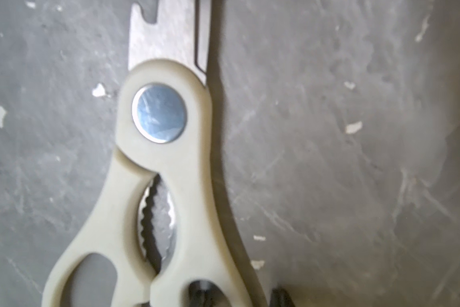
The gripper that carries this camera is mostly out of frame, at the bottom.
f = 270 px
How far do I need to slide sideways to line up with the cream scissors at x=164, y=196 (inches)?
Measured sideways from the fingers, the position of the cream scissors at x=164, y=196 is 1.0 in to the left.

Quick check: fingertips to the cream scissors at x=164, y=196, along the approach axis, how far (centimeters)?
In the gripper's forward direction, the gap from the tips to the cream scissors at x=164, y=196 measures 1.3 cm.

